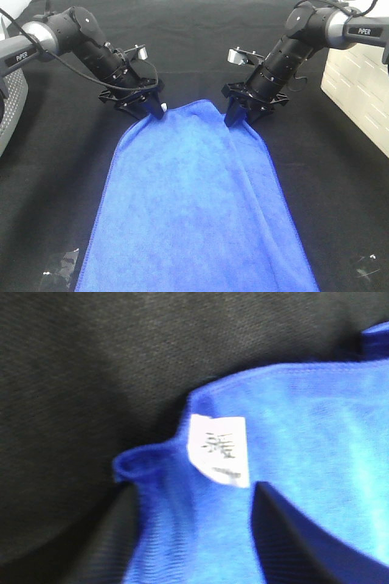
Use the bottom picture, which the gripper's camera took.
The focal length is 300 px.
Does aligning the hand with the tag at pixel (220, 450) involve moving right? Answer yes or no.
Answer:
yes
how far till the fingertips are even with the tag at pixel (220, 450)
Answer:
0.012 m
